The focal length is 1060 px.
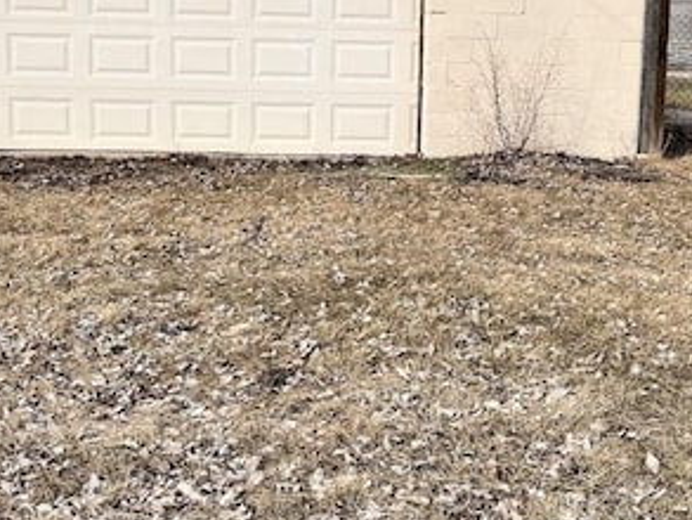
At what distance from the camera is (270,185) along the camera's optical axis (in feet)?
27.4

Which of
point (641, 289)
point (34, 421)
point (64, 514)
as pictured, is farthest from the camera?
point (641, 289)

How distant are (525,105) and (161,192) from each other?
3560mm

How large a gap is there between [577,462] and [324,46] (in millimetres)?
6542

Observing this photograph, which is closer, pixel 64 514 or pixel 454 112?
pixel 64 514

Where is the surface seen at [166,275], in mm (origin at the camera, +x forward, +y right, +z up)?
(5899, -995, -80)

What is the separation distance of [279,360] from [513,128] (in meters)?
5.60

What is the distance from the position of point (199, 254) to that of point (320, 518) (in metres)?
3.20

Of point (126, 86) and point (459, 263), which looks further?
point (126, 86)

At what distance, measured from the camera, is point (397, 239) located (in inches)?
262

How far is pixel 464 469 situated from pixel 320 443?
0.54 metres

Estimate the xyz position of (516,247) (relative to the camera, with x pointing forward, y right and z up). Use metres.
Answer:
(6.54, 1.05, 0.08)

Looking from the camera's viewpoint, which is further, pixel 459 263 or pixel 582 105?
pixel 582 105

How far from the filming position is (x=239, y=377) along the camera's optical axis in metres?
4.50

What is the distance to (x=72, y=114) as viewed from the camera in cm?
970

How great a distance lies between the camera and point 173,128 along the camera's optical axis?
32.0ft

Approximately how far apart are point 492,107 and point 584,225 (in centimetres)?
273

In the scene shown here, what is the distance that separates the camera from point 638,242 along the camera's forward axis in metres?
6.76

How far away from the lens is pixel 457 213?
7430mm

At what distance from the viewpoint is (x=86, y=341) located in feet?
16.1

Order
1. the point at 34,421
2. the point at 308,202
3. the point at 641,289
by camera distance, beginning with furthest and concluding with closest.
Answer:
1. the point at 308,202
2. the point at 641,289
3. the point at 34,421

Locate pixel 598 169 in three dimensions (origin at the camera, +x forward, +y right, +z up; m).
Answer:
(9.23, 2.22, 0.80)

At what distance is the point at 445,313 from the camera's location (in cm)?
528
